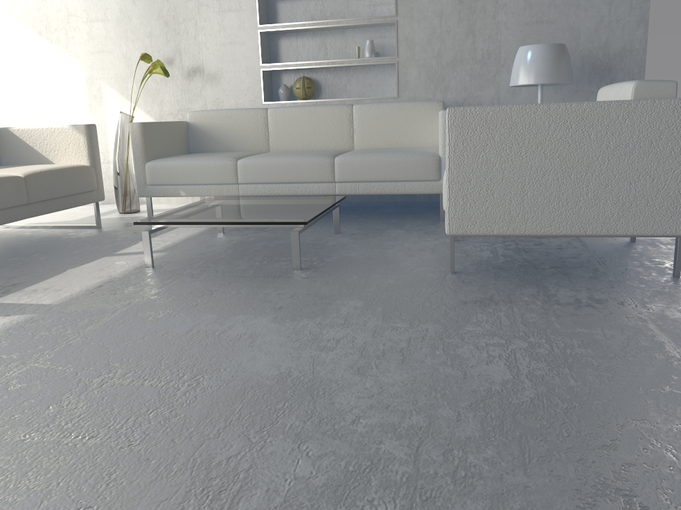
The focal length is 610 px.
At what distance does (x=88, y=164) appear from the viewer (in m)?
3.47

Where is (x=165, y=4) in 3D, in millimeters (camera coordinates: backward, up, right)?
(-4219, 1725, -1206)

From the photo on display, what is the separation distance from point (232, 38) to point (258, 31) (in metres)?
0.19

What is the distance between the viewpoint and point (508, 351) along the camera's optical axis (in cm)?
151

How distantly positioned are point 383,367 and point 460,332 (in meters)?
0.31

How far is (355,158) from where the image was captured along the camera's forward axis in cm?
335

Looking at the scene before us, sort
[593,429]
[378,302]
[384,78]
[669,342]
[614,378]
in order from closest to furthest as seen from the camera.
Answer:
1. [593,429]
2. [614,378]
3. [669,342]
4. [378,302]
5. [384,78]

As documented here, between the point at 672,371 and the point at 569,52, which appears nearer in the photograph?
the point at 672,371

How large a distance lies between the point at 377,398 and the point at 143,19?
3.85m

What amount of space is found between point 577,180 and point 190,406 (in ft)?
4.72

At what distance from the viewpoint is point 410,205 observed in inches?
156

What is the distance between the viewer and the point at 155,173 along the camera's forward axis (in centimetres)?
360

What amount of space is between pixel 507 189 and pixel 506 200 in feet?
0.12

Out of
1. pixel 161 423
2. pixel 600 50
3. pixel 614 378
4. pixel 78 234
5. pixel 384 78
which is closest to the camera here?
pixel 161 423

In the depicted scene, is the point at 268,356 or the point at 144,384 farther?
the point at 268,356

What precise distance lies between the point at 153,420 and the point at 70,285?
126cm

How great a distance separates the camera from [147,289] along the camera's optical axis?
2190mm

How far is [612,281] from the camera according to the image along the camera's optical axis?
2.08 m

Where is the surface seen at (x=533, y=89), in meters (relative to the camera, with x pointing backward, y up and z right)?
(-3.87, 1.04, 1.21)

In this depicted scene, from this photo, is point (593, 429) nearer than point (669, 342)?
Yes

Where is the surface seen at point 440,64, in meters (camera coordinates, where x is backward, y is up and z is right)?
(-3.94, 1.23, 0.64)

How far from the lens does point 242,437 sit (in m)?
1.14

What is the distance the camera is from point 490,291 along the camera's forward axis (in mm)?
2009
